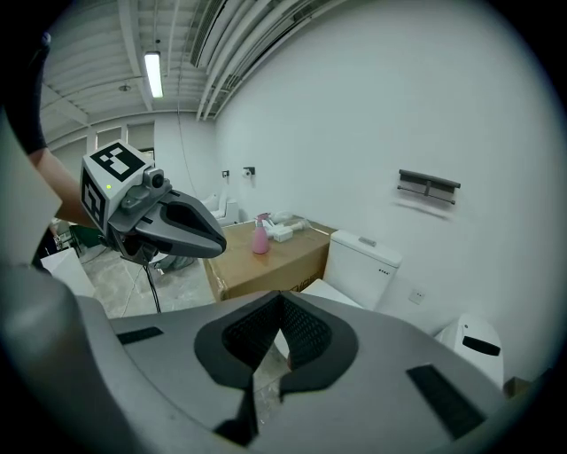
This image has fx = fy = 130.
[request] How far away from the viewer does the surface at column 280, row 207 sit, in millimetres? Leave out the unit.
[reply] 1429
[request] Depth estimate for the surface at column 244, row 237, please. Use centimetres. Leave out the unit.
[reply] 85.0
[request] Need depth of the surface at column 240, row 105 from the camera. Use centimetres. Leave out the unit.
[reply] 165.7
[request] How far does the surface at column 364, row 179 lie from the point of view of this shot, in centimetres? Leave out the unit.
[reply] 71.5
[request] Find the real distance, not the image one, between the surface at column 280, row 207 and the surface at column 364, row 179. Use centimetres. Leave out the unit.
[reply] 88.7
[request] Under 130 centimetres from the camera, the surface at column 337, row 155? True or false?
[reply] True
